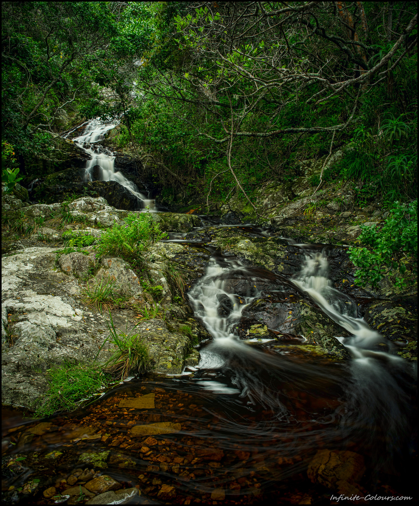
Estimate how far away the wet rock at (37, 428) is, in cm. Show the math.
Edges: (26, 431), (52, 423)
Real size ≈ 23.6 cm
Size in the image = √((52 − 26)² + (431 − 423)²) = 27 px
Focal length ≈ 260 px
Depth = focal length × real size ÷ size in the image = 260 × 23.6 ÷ 27 = 227.3 cm
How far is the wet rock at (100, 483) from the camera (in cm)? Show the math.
Edges: (85, 488), (115, 480)
Real size ≈ 21.5 cm
Size in the image = √((115 − 85)² + (488 − 480)²) = 31 px
Depth = focal length × real size ÷ size in the image = 260 × 21.5 ÷ 31 = 180.3 cm
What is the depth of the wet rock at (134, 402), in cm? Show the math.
Edges: (119, 402), (154, 401)
Real size ≈ 35.9 cm
Size in the image = √((154 − 119)² + (402 − 401)²) = 35 px
Depth = focal length × real size ÷ size in the image = 260 × 35.9 ÷ 35 = 266.7 cm
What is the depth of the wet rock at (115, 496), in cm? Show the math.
Edges: (87, 501), (138, 494)
Real size ≈ 35.1 cm
Size in the image = √((138 − 87)² + (501 − 494)²) = 51 px
Depth = focal length × real size ÷ size in the image = 260 × 35.1 ÷ 51 = 178.9 cm
